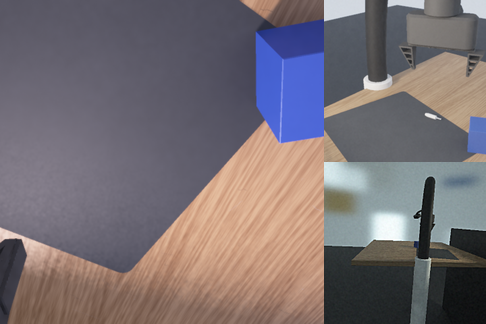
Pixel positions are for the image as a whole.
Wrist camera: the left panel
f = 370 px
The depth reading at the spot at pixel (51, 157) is 29.4 cm.
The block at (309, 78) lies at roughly 21.0 cm from the camera.
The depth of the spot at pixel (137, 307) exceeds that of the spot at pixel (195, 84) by 14.8 cm.
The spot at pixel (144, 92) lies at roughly 26.8 cm from the camera.
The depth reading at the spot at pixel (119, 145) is 29.2 cm.
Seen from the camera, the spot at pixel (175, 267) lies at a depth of 37.9 cm.
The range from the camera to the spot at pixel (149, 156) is 30.0 cm.
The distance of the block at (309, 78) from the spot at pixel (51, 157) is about 19.6 cm.
